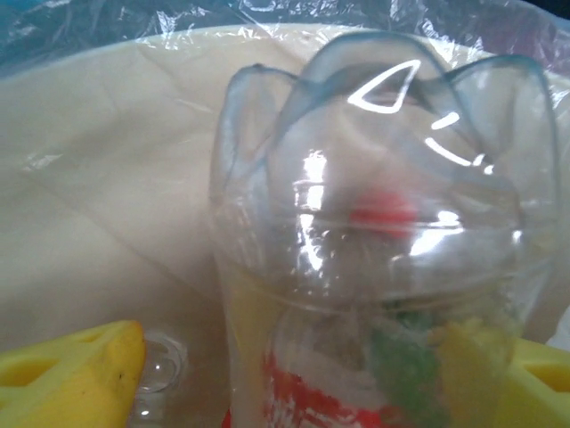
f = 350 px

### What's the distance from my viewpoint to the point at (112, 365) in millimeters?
78mm.

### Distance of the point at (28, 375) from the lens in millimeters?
71mm.

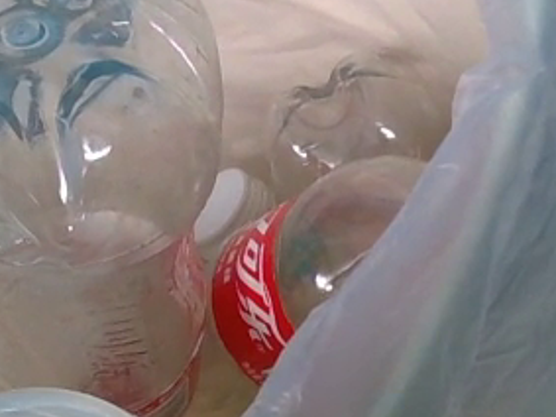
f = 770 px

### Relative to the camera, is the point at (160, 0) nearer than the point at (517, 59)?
No.

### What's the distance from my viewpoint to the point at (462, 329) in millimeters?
84mm.

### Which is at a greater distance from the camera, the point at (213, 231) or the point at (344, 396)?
The point at (213, 231).

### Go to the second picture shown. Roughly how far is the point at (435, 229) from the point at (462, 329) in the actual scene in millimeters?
11mm.

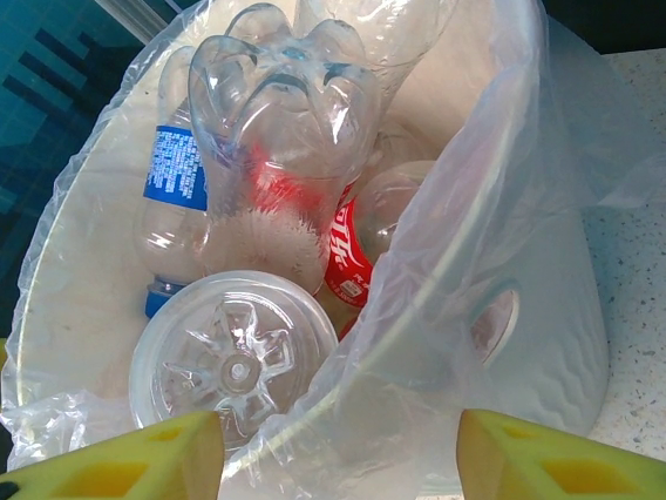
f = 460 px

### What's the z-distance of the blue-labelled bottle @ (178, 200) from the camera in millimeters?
253mm.

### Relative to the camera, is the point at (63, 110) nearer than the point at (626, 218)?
No.

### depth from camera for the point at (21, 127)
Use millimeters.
683mm.

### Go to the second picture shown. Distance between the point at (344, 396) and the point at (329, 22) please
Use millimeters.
225mm.

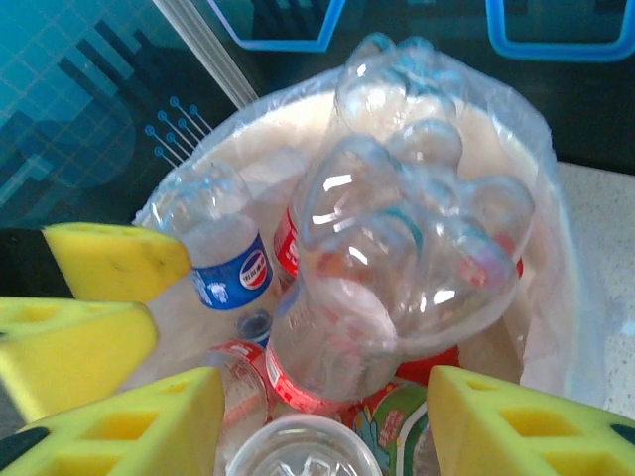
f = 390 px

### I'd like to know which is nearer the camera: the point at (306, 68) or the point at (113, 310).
The point at (113, 310).

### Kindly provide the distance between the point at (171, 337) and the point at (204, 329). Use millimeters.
22mm.

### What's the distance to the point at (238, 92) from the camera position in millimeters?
818mm.

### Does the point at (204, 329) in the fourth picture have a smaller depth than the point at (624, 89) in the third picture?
Yes.

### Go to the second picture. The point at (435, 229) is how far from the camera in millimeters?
85mm.

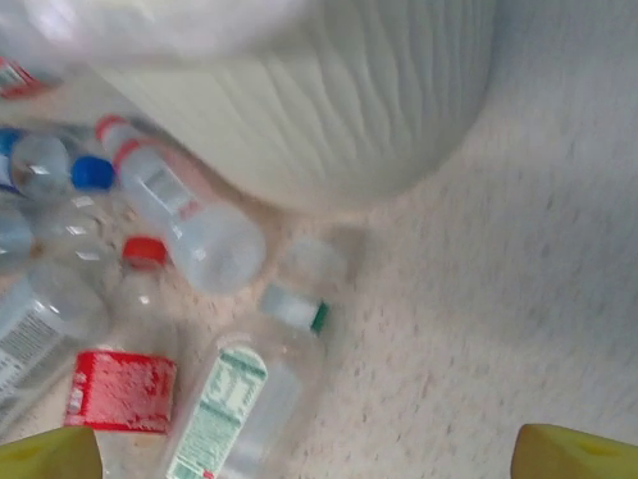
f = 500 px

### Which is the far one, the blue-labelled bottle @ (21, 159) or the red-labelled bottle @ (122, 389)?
The blue-labelled bottle.

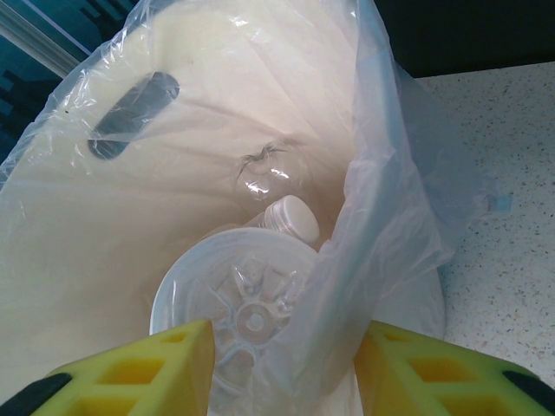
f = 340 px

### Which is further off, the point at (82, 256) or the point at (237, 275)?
The point at (82, 256).

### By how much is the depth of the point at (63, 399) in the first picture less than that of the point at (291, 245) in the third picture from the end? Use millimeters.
197mm.

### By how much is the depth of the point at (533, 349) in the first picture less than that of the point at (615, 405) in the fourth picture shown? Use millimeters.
269mm.

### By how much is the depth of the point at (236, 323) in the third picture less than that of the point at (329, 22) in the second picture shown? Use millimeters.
130mm.

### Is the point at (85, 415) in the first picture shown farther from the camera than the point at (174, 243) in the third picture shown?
No.

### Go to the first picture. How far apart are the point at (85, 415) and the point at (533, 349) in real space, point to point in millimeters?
94mm.

